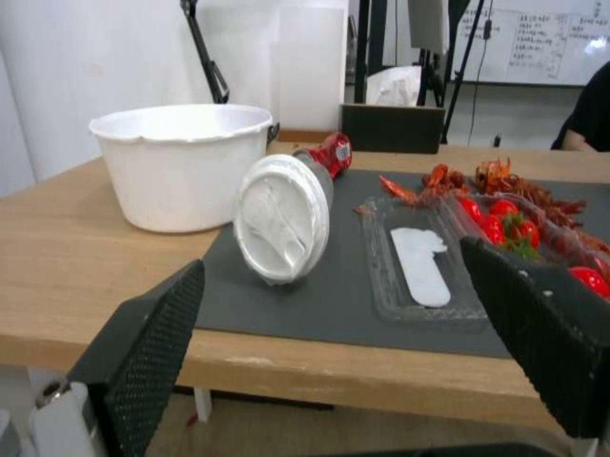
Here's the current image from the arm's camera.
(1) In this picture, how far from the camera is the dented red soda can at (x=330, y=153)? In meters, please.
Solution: 0.503 m
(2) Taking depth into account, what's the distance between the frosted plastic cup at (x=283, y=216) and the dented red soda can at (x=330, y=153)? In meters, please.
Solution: 0.262 m
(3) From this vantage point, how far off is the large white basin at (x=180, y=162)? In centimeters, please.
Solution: 33.2 cm
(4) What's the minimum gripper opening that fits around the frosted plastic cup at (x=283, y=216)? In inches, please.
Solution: 3.3 in
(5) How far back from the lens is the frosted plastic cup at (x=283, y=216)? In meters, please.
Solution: 0.263 m
